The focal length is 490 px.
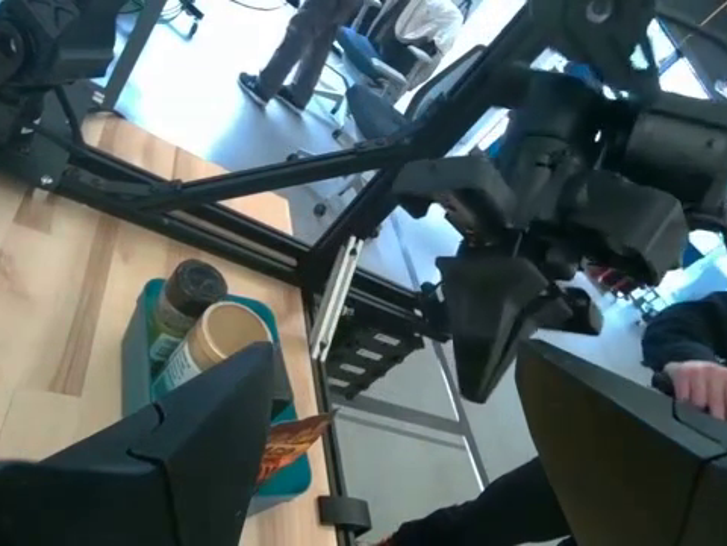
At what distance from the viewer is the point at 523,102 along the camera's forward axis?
309mm

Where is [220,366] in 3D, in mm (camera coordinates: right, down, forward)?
(-26, 17, 89)

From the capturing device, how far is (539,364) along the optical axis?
0.317 feet

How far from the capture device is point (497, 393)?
2545 mm

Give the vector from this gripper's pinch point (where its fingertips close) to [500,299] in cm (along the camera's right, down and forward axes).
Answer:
(6.4, -0.6, 15.2)

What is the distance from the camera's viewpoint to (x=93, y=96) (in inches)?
22.78

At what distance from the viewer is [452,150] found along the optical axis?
529 millimetres

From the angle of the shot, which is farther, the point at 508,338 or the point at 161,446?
the point at 508,338

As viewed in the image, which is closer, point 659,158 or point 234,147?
point 659,158

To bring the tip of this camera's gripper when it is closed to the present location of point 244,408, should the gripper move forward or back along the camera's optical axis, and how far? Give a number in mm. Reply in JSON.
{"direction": "back", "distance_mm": 27}

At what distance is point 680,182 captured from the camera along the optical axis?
288 millimetres

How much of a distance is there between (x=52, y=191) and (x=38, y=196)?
0.01 metres

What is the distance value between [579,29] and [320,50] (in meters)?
3.02

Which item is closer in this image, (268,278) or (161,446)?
(161,446)

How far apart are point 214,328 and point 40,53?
258 millimetres

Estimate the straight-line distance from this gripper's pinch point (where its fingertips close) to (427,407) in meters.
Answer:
2.06

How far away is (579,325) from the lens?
31.7 cm

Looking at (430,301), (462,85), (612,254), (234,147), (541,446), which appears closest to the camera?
(541,446)

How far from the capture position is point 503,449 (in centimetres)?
224.3

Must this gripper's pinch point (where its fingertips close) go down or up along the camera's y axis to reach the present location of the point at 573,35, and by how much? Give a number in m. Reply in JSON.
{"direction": "up", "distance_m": 0.152}

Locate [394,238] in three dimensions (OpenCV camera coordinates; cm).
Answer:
(18.9, -20.7, 300.1)

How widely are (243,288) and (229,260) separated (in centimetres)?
4.3

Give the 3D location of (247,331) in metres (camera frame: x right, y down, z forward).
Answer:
(-0.087, 0.044, 0.368)

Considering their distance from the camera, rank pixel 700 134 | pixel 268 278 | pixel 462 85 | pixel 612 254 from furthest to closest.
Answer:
pixel 268 278 > pixel 462 85 > pixel 700 134 > pixel 612 254

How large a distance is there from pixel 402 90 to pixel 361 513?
3019 mm

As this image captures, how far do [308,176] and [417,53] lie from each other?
118.05 inches

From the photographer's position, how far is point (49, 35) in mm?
370
